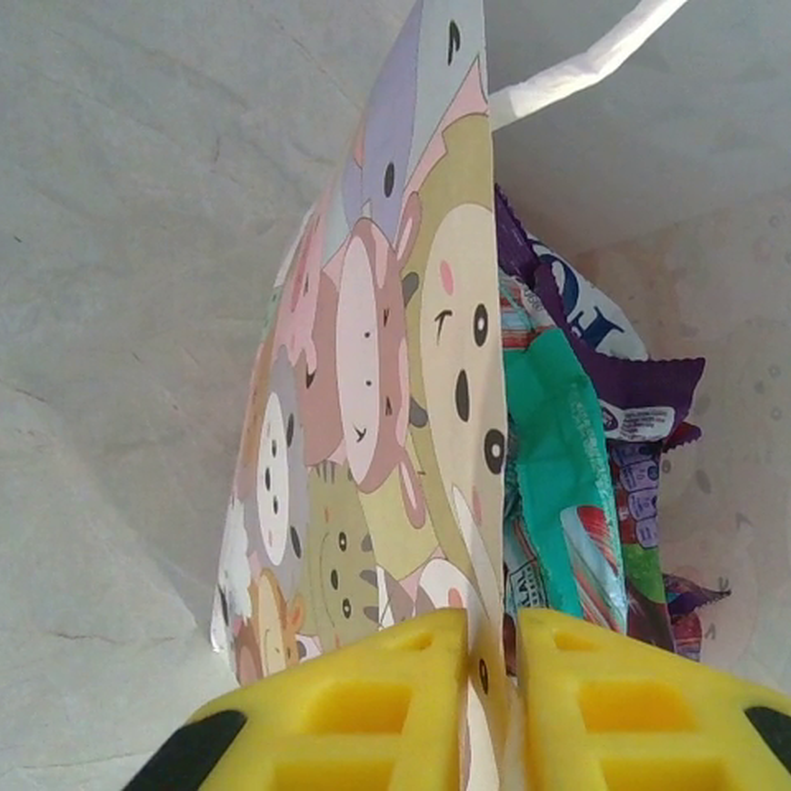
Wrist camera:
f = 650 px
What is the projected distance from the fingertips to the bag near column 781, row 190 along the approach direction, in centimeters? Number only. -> 14.0
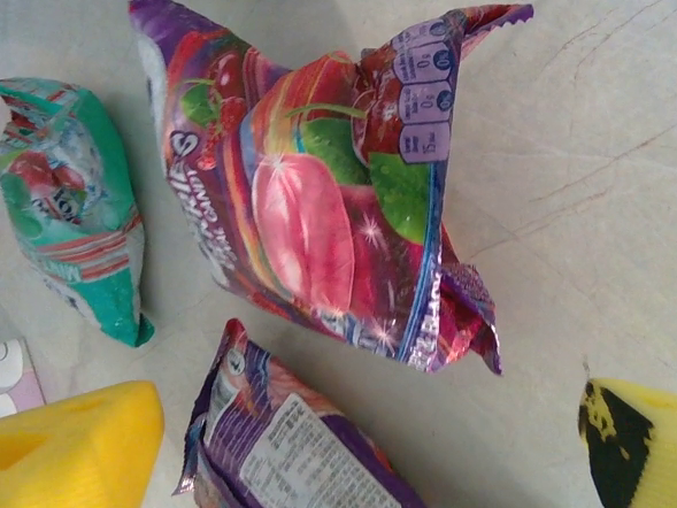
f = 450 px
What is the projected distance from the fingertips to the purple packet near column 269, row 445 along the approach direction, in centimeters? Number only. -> 5.4
